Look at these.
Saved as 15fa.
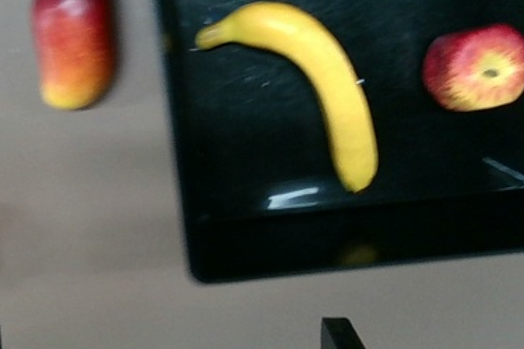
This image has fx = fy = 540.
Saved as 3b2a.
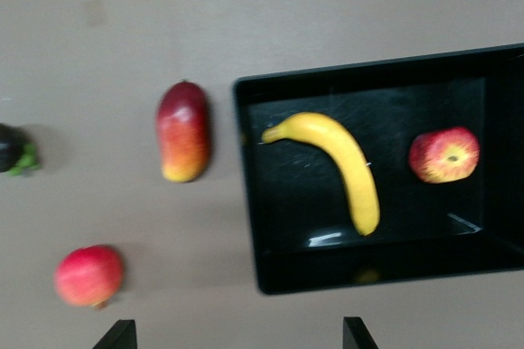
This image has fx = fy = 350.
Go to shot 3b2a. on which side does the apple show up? right
